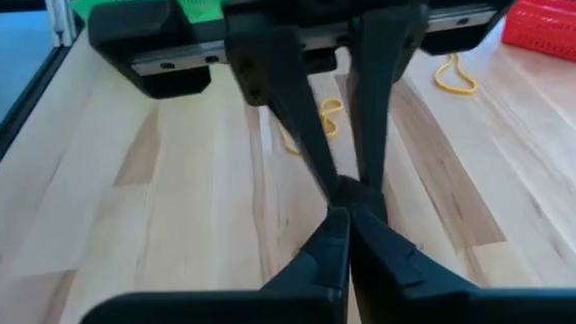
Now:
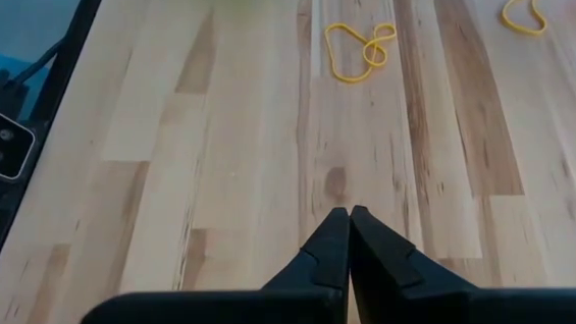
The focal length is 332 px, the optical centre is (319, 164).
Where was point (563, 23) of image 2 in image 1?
[490, 82]
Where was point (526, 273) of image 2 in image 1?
out of view
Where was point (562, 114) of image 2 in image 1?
[516, 157]
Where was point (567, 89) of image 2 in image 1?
[513, 135]
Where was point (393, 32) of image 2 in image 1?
[339, 104]
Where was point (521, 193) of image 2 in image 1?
[503, 239]
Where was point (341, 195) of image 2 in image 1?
hidden
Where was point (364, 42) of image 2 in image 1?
hidden
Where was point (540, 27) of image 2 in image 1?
[472, 86]
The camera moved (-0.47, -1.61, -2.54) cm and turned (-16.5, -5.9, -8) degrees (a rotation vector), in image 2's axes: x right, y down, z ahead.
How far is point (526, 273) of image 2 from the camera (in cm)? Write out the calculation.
Same point in image 1: out of view, so can't triangulate
Depth ≈ 24.0 cm
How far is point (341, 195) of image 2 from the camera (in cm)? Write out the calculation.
Same point in image 1: hidden, so can't triangulate
Depth ≈ 26.4 cm
